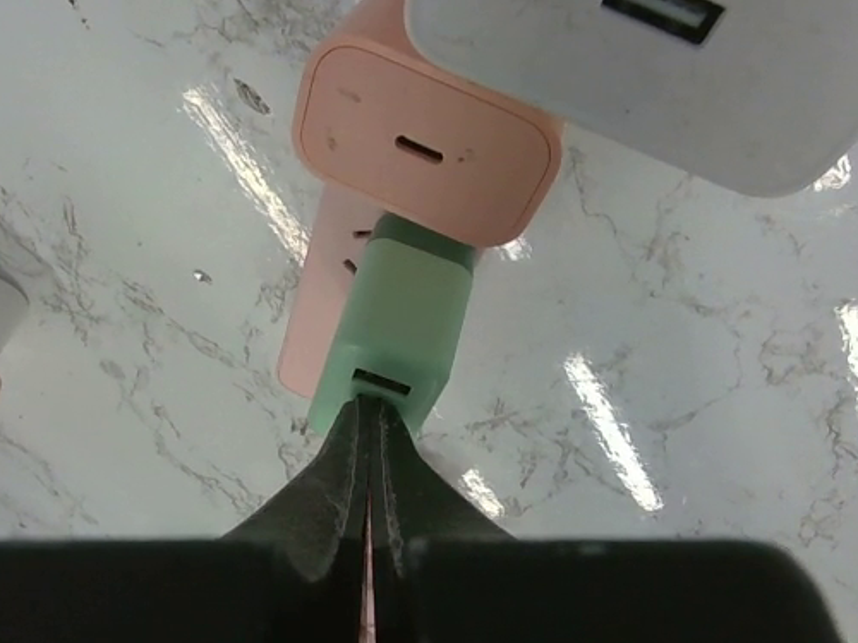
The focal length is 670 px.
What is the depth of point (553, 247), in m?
0.194
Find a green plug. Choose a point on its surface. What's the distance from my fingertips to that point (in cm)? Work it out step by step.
Where the fingertips would meet: at (370, 417), depth ≈ 14.9 cm
Green plug: at (392, 352), depth ≈ 13.9 cm
Ahead = object depth − fingertip depth = 13.9 − 14.9 = -1.0 cm
Right of the fingertips ≈ 0.4 cm
Down from the fingertips ≈ -1.5 cm
Total distance = √(ahead² + right² + down²) = √((-1.0)² + 0.4² + (-1.5)²) = 1.8 cm
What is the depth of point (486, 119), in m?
0.101
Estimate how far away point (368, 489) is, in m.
0.096
